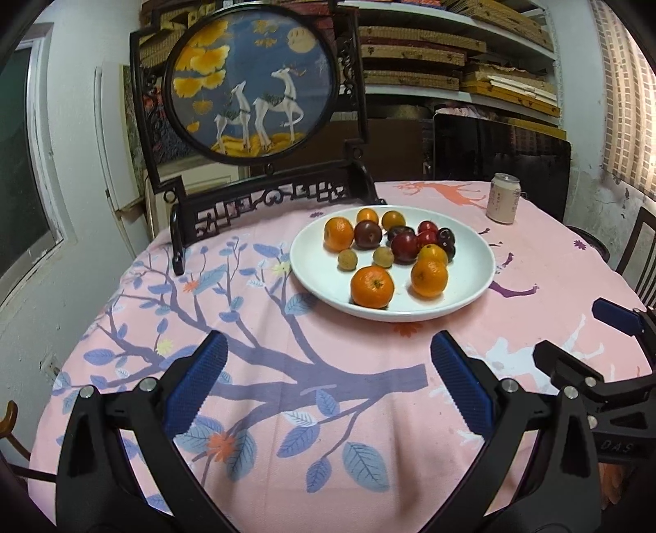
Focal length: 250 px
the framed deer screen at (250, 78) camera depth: 0.32 m
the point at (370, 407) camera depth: 0.17 m
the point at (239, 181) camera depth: 0.40 m
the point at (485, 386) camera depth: 0.07 m
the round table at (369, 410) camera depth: 0.17 m
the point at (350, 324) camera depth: 0.24 m
